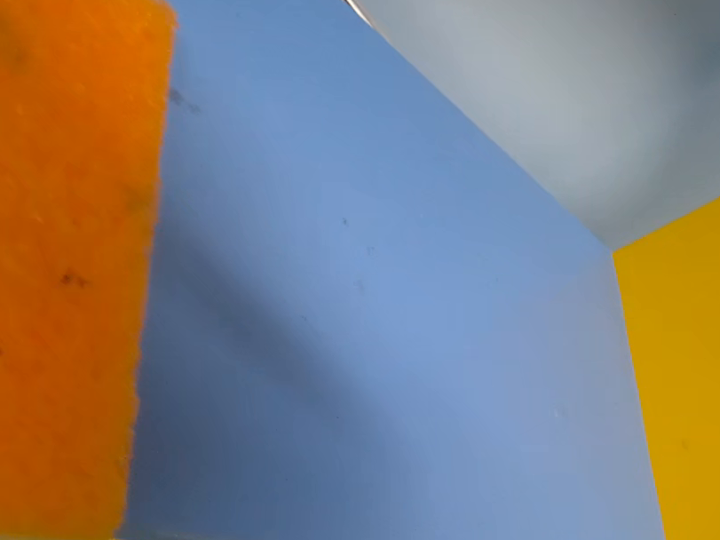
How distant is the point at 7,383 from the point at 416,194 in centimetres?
17.2

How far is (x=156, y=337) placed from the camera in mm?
139

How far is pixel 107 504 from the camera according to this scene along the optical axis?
0.10 metres

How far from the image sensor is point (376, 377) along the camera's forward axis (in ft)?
0.60

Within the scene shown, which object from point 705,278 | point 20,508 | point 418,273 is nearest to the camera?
point 20,508

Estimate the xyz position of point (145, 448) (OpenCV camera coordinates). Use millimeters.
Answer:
(-46, 36, 125)

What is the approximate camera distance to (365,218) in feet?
0.70

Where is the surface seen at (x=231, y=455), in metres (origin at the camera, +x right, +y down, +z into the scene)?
(-0.030, 0.041, 0.137)

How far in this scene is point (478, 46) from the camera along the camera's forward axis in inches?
16.03

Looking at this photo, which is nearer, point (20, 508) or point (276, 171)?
point (20, 508)

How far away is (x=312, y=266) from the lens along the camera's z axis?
0.607 feet

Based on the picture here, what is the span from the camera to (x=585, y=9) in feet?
1.24

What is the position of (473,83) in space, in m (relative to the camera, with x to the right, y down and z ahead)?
(0.076, -0.108, 0.422)

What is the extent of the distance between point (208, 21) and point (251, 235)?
6.6 cm

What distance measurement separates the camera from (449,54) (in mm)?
415

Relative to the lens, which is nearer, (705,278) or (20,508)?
(20,508)

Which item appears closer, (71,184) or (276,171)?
(71,184)

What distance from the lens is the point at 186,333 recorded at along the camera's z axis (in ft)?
0.47

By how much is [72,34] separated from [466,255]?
0.16m

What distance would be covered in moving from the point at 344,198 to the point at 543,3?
0.788ft

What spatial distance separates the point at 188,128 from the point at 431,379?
0.10 meters

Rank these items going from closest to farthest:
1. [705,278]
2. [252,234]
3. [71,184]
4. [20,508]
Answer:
1. [20,508]
2. [71,184]
3. [252,234]
4. [705,278]
